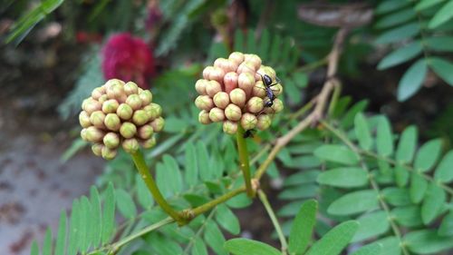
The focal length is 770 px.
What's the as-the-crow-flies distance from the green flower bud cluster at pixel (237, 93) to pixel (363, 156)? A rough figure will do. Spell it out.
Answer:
Three inches
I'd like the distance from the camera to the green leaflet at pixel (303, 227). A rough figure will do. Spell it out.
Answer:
Eight inches
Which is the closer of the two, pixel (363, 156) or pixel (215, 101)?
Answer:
Pixel (215, 101)
